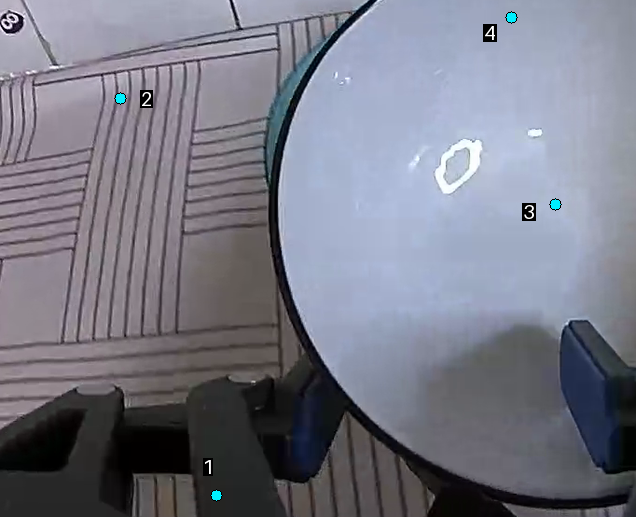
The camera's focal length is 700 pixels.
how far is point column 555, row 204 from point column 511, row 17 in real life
Around 48 millimetres.

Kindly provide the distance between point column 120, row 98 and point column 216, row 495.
Around 436 millimetres.

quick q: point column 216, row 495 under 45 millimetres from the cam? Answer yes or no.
No

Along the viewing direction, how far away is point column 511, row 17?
146 millimetres from the camera.

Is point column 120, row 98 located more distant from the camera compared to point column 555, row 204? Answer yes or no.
Yes

